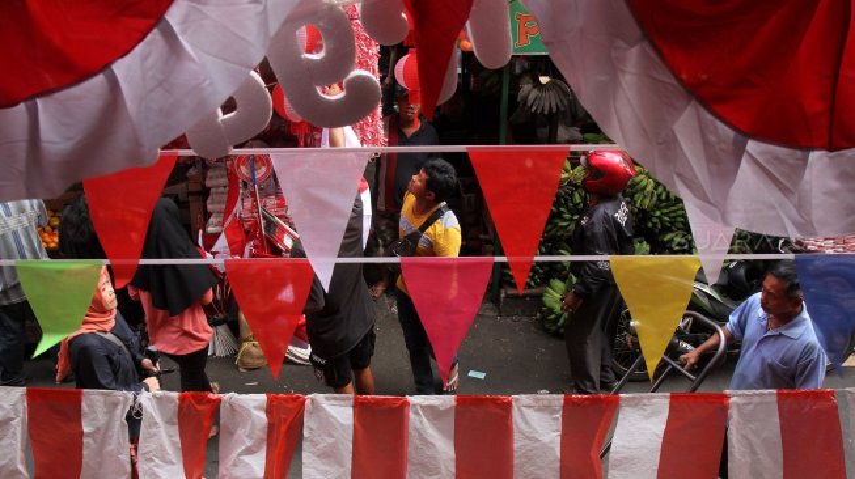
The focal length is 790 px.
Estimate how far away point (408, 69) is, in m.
4.22
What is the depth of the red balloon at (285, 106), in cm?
426.6
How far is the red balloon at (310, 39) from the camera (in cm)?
296.5
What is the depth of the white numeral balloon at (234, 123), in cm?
221.1
